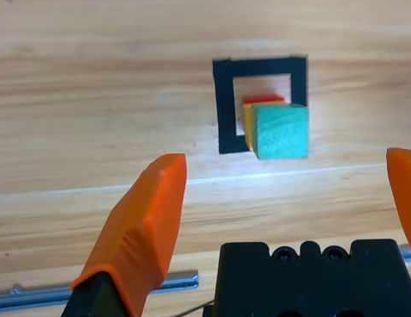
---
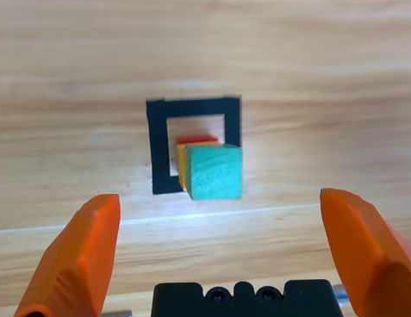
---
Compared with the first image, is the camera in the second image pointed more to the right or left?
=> right
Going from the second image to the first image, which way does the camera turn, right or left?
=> left
